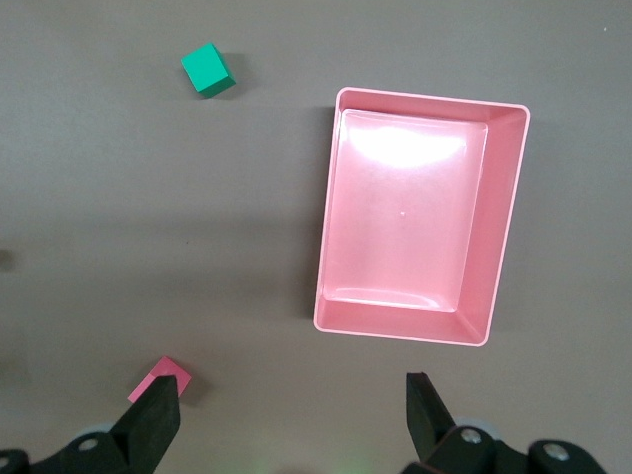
Prompt: For this image, determine the depth of the spot at (52, 332).
Response: 66.0 cm

Prompt: Tell me the distance from the viewpoint to the spot at (259, 236).
Response: 61.7 cm

Prompt: Distance of the spot at (342, 246) from camera < 29 cm? (yes/no)
Response: no

Prompt: From the viewpoint of this shot, is the spot at (474, 339) under 30 cm away? (yes/no)
Response: no

Prompt: Tell me the distance from the viewpoint to the spot at (254, 48).
Response: 56.5 cm

Prompt: Estimate depth: the spot at (431, 182).
Response: 59.0 cm

Prompt: Kindly provide the distance between the spot at (431, 182) and the spot at (589, 193).
Response: 24.4 cm

